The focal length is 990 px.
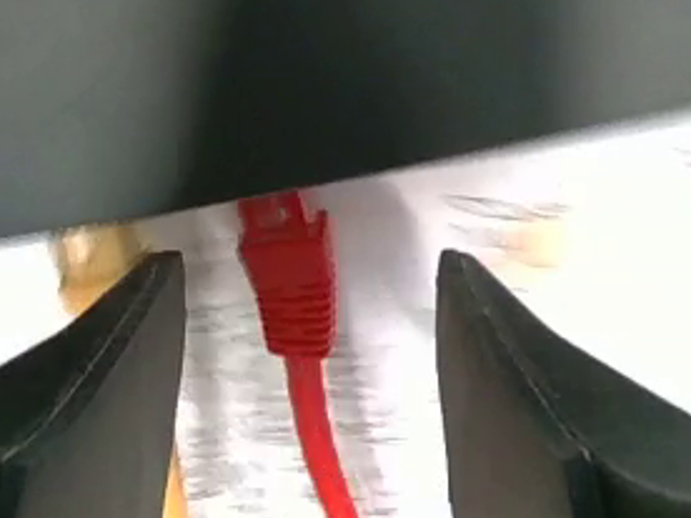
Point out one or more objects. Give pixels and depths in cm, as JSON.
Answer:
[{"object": "plug", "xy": [289, 284], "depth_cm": 16.8}]

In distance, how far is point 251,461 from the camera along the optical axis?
19.8cm

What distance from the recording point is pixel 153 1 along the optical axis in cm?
12.0

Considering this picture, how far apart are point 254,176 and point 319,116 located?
0.012 meters

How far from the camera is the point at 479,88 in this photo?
4.92 inches

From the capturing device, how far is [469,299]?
0.123m

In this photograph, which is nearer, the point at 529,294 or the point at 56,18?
the point at 56,18

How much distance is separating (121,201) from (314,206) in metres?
0.042

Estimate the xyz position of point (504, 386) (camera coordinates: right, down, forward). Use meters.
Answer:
(0.015, 0.012, 0.096)

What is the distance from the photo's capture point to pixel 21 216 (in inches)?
5.46

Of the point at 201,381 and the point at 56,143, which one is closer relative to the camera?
the point at 56,143

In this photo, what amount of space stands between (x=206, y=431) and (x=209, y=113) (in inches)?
3.41

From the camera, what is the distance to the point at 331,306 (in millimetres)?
172

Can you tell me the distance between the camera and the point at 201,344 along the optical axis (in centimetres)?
18.5

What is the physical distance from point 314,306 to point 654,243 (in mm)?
58

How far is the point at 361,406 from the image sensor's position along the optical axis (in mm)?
188

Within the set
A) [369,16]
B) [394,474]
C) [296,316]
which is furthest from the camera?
[394,474]

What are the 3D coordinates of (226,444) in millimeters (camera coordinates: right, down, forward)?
(-23, 36, 197)
